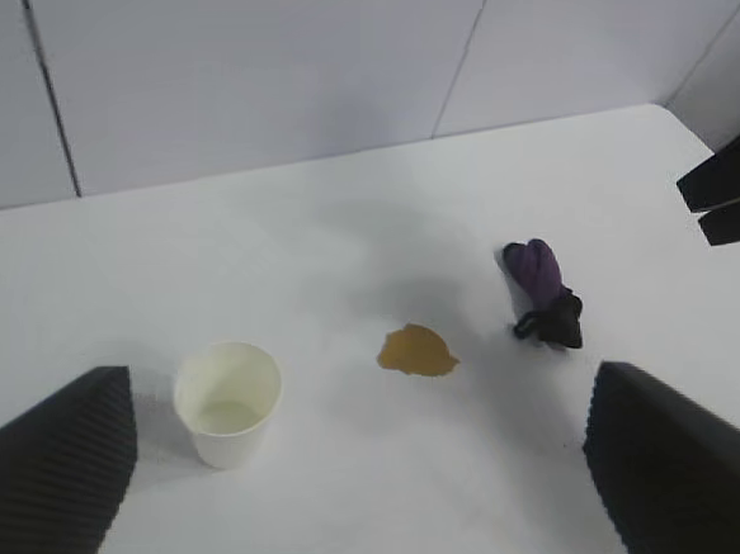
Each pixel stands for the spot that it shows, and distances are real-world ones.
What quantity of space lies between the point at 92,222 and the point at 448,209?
1.253ft

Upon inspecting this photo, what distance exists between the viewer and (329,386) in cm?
57.9

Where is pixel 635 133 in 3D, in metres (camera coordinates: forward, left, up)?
(0.924, -0.374, 0.203)

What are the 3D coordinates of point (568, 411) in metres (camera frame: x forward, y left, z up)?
(0.608, -0.181, -0.123)

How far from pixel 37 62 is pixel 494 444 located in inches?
19.64

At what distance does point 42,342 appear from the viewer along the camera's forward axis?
0.56 metres

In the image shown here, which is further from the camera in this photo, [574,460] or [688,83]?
[688,83]

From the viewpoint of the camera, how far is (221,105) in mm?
647

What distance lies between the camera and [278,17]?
0.59 metres

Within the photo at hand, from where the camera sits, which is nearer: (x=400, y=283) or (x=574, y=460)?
(x=574, y=460)

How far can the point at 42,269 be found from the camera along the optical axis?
0.61 m

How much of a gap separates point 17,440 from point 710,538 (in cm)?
9.4

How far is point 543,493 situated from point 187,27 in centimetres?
49.7

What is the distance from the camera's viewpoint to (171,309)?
0.60 meters

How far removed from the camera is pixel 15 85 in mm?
547

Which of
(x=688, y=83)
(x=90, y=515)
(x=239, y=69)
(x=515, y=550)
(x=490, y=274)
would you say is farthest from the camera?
(x=688, y=83)

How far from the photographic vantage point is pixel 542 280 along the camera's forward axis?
2.157 feet

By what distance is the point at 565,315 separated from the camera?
62.3 cm

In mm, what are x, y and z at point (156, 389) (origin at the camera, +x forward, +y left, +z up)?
(553, 178, -94)

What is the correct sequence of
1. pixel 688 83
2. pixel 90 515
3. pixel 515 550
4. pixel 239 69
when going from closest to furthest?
pixel 90 515, pixel 515 550, pixel 239 69, pixel 688 83

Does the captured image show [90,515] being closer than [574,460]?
Yes

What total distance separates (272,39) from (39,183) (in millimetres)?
268

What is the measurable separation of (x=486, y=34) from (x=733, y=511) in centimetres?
69.9
